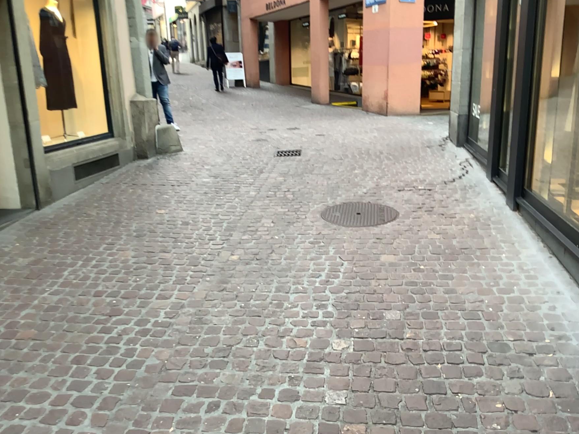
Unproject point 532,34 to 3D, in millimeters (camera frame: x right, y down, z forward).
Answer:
(1953, -1463, 4207)

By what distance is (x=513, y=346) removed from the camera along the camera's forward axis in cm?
260

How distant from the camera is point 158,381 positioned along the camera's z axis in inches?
99.4

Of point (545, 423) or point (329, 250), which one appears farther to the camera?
point (329, 250)

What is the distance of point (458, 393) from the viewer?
90.7 inches

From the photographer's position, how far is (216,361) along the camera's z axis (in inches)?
105

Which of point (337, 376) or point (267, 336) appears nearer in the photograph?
point (337, 376)

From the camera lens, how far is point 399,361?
2562mm

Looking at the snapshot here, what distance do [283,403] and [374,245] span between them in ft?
6.33

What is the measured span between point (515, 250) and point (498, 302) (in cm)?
85

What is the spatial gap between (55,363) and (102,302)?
0.68 m

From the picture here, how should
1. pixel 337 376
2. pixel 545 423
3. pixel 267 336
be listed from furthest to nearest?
pixel 267 336 → pixel 337 376 → pixel 545 423

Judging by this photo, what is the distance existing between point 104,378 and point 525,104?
12.4 ft

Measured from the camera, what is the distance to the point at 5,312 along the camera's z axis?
321cm

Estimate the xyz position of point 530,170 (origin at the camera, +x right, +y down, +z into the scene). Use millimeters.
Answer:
(1991, -381, 4345)

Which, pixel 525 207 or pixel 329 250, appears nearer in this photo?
pixel 329 250

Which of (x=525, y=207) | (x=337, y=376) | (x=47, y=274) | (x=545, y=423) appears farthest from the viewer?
(x=525, y=207)

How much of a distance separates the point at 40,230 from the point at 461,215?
3.67 meters

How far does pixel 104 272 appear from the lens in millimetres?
3744

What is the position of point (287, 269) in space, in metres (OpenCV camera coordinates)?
(-0.01, 0.37, 3.68)

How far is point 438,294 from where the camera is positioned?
317 centimetres

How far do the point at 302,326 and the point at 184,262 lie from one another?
1.30 metres

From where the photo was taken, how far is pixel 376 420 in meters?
2.18
